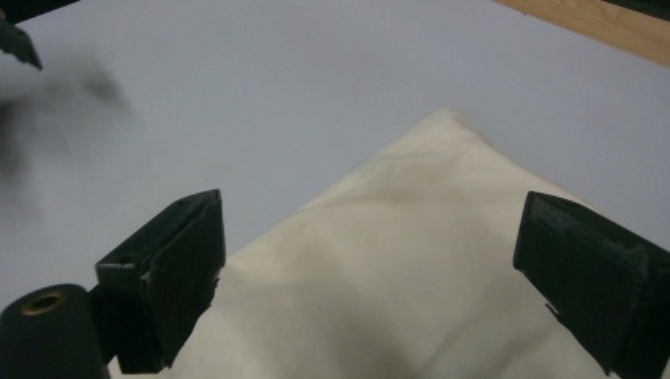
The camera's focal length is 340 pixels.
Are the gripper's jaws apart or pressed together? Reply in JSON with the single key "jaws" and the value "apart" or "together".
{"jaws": "apart"}
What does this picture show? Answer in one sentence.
A cream cloth lies on a pale grey surface, seen between the dark jaws of a gripper.
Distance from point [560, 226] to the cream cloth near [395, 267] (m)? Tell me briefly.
0.087 meters
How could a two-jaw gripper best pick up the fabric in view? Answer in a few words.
Pinch a corner and lift gently.
